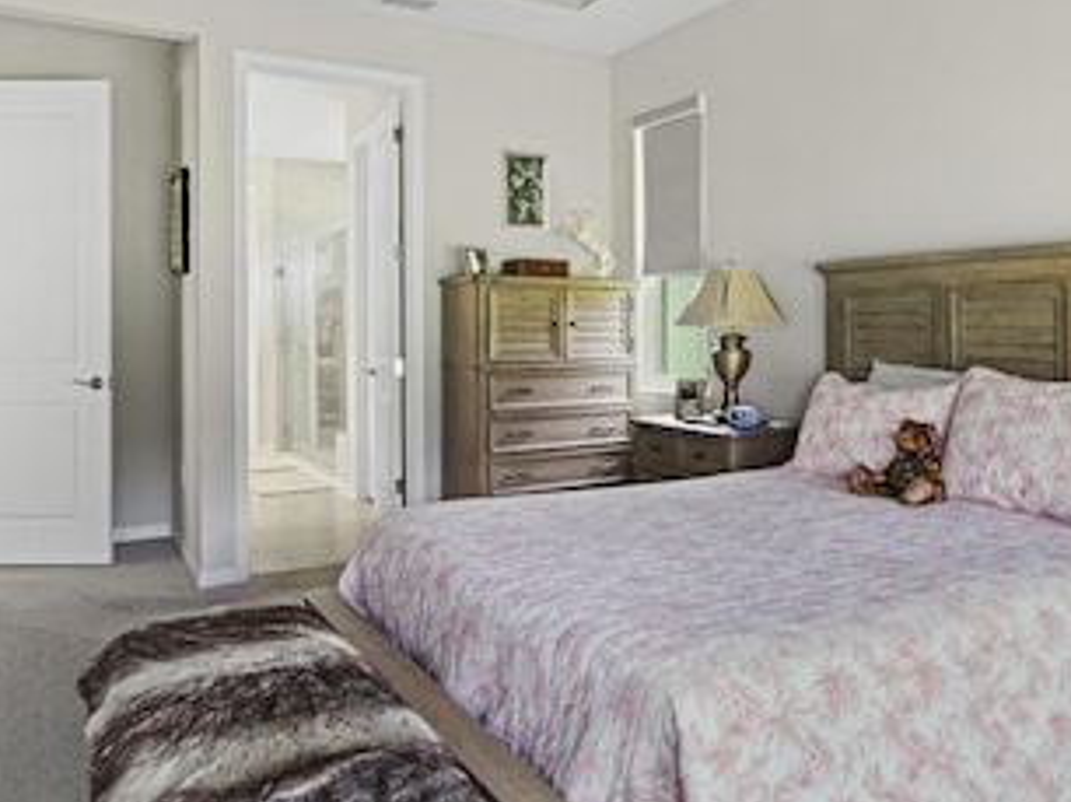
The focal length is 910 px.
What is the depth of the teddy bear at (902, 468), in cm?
283.5
